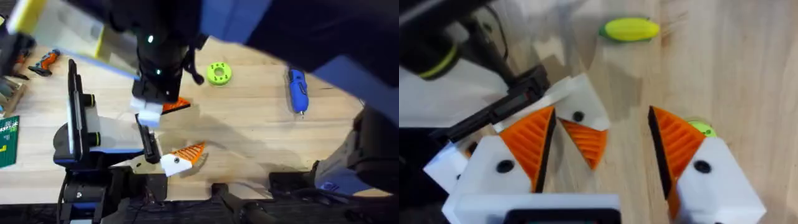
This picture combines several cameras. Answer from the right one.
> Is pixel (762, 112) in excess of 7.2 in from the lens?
yes
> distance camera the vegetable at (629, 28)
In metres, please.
about 0.330 m
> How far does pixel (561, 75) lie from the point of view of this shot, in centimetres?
about 37.4 cm
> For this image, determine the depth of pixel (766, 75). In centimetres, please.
about 41.1 cm
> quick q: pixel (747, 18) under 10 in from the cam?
no
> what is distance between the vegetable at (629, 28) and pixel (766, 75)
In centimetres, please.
about 27.6 cm
